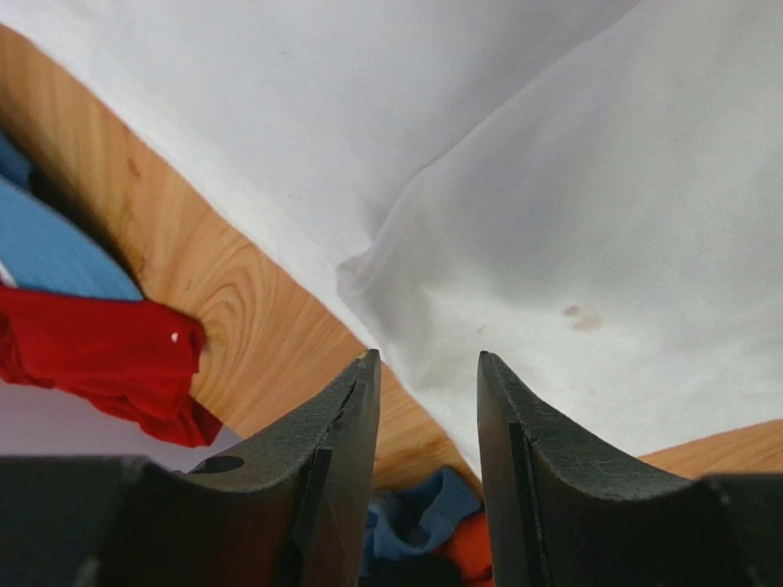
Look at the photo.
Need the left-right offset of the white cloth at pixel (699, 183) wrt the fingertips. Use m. right by 0.065 meters
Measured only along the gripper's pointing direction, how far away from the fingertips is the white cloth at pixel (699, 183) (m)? 0.022 meters
